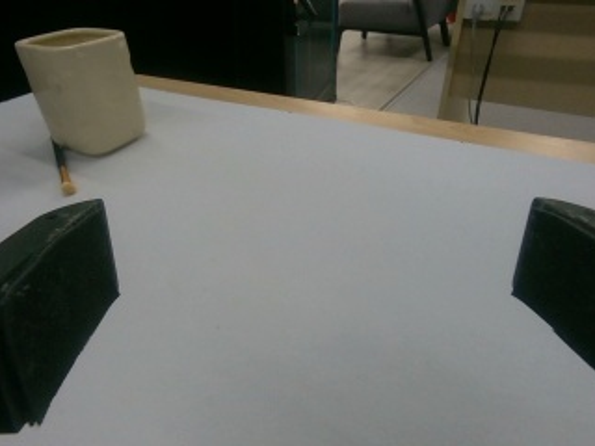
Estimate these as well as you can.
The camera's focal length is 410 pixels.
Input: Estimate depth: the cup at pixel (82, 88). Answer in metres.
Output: Approx. 0.374 m
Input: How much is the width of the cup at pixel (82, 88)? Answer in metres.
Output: Approx. 0.099 m
